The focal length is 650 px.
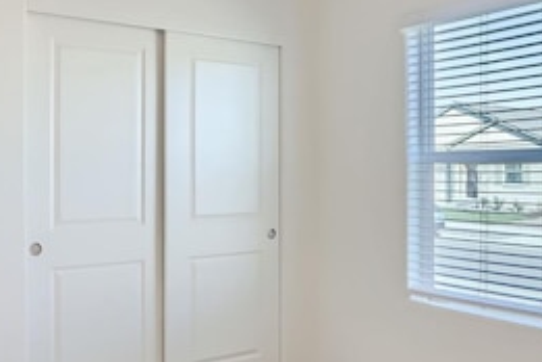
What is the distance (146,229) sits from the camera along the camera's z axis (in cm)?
327

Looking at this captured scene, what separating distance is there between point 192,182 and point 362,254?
1.01m

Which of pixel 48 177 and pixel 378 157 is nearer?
pixel 48 177

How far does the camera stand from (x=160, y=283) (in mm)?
3335

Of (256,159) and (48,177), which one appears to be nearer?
(48,177)

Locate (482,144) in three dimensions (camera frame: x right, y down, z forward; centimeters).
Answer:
(97, -17, 305)

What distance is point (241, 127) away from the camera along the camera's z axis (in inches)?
142

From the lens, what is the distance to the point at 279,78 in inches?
148

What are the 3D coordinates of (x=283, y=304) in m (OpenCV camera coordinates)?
(0.06, 0.71, 3.77)

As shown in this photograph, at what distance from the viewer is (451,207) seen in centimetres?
319

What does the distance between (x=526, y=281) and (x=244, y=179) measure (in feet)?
4.96

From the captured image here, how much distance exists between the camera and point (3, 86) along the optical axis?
9.09 feet

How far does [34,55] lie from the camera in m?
2.90

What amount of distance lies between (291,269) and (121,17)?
170 cm

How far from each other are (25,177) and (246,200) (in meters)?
1.22

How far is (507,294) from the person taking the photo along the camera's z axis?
295 centimetres

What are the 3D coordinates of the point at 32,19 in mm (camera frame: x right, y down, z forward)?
(-1086, -730, 2889)

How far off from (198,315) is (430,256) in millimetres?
1234

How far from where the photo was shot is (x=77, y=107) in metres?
3.05

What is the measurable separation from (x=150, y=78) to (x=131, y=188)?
1.86 ft

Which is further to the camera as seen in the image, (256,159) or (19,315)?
(256,159)
